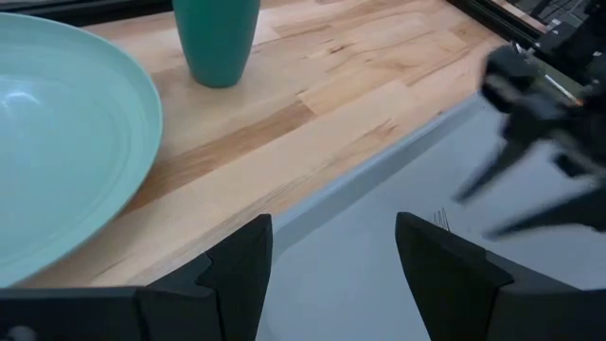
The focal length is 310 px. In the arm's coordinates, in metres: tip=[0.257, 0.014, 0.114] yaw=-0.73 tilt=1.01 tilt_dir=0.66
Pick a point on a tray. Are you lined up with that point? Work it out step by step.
Tray: at (331, 256)
Going straight down, the gripper lands at: (270, 306)
Error right in the image ≈ 0.045 m
Error up in the image ≈ 0.041 m
Image right, in the arm's axes = (cos(yaw), sin(yaw)) = (cos(-0.73), sin(-0.73)) = (0.745, -0.667)
Image up, in the arm's axes = (-sin(yaw), cos(yaw)) = (0.667, 0.745)
Move = error right * image right + error up * image up = 0.045 * (0.745, -0.667) + 0.041 * (0.667, 0.745) = (0.061, 0.001) m
Target = tip + move = (0.257, 0.014) + (0.061, 0.001) = (0.318, 0.015) m
Distance to move = sqrt(0.061^2 + 0.001^2) = 0.061 m
Lined up (within 0.02 m)? 0.061 >= 0.02, so no
